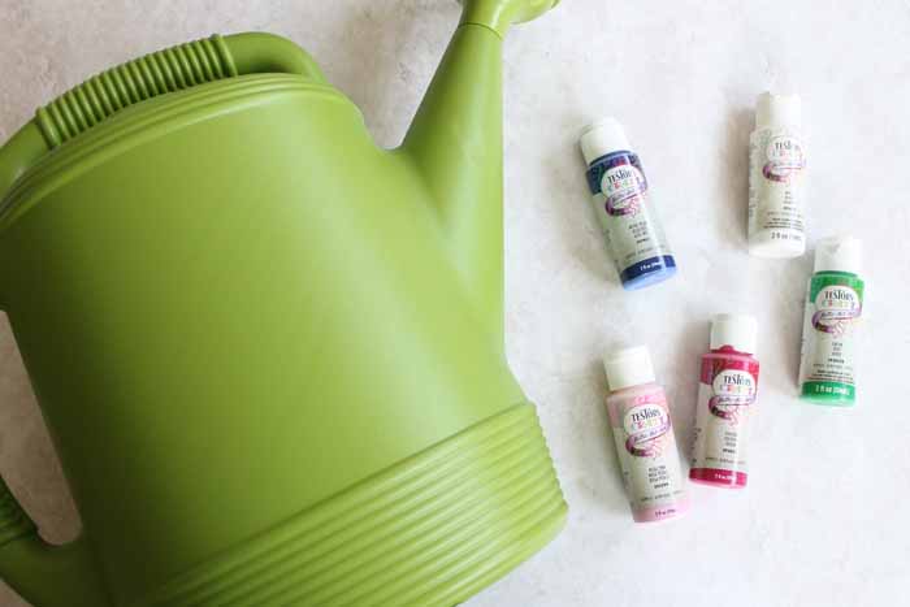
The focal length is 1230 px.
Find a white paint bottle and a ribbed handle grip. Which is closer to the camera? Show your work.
White paint bottle: at (776, 178), depth: about 78.7 cm
Ribbed handle grip: at (133, 87), depth: about 65.5 cm
Compare the depths: 65.5 < 78.7
Answer: ribbed handle grip
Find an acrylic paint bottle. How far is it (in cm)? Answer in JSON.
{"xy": [644, 437], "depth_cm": 77.1}
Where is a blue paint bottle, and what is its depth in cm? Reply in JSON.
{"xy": [625, 207], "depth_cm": 78.3}
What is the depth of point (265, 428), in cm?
61.2
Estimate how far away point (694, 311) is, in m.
0.812
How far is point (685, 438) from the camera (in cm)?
80.1
